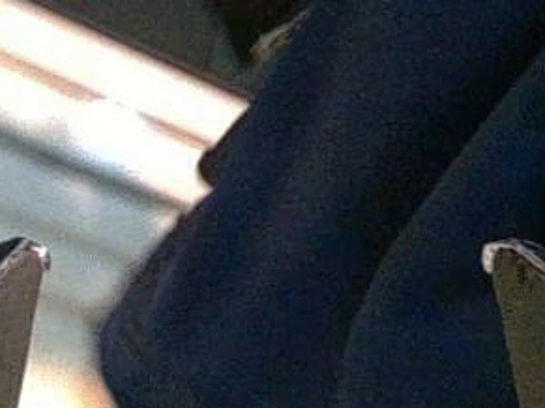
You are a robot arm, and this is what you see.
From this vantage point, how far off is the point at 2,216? 872 mm
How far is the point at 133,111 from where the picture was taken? 1069 mm
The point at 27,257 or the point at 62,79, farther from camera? the point at 62,79
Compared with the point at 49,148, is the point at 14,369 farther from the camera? no
